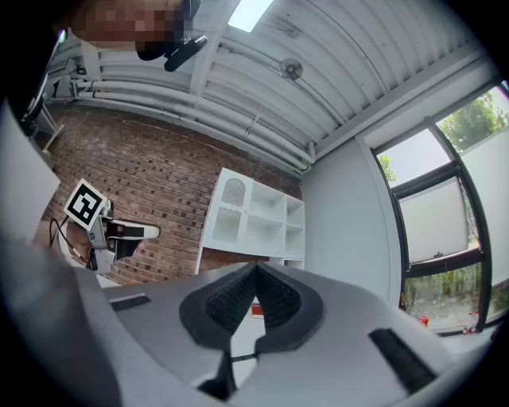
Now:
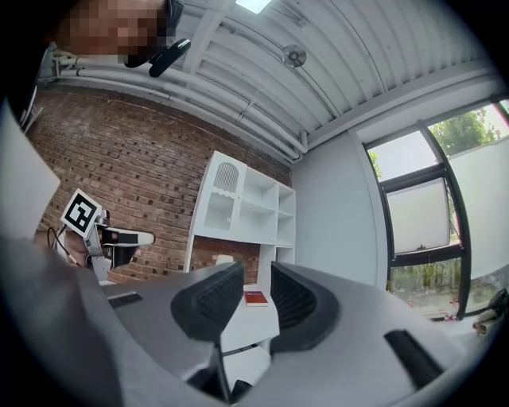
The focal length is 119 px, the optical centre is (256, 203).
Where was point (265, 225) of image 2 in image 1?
[273, 237]
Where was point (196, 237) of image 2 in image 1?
[204, 249]
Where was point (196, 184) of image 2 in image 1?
[207, 198]
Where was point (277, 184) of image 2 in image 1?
[285, 196]
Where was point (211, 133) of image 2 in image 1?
[221, 150]
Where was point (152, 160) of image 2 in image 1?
[166, 176]
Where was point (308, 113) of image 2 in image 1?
[313, 123]
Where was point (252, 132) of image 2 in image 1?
[259, 146]
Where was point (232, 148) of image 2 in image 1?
[241, 163]
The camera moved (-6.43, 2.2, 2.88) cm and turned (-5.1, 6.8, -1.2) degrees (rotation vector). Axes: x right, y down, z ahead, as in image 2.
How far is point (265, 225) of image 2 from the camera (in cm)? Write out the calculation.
Same point in image 1: (273, 237)
Lens distortion: small
Without the rotation = (273, 237) rotated by (5.1, -6.8, 1.2) degrees = (258, 226)
Shift in x = 258 - 265 = -7 px, too small to triangulate
Estimated depth ≈ 123.0 cm
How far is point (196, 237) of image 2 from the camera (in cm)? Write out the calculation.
Same point in image 1: (204, 249)
Lens distortion: too large to triangulate
Estimated depth ≈ 96.8 cm
